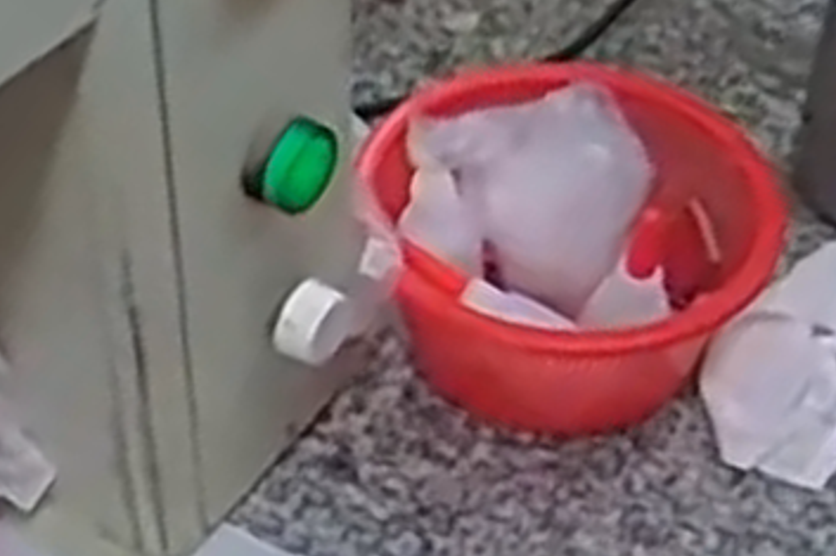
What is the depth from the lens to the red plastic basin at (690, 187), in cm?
64.5
